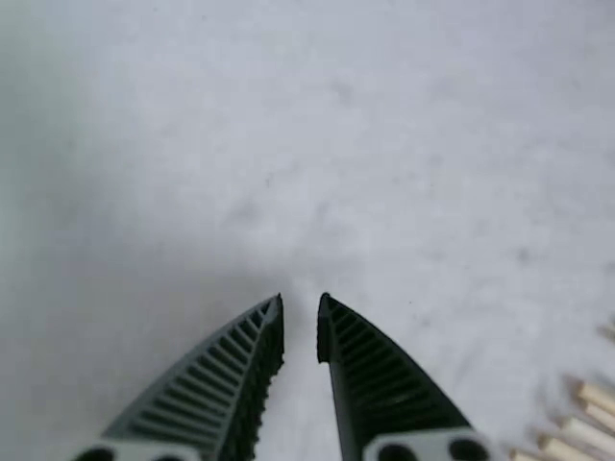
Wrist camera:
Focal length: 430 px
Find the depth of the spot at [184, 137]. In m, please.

Somewhere near 0.148m.

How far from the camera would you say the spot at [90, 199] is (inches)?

It's about 5.4in away.

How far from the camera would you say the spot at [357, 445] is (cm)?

8.3cm, roughly.

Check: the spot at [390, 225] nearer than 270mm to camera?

Yes

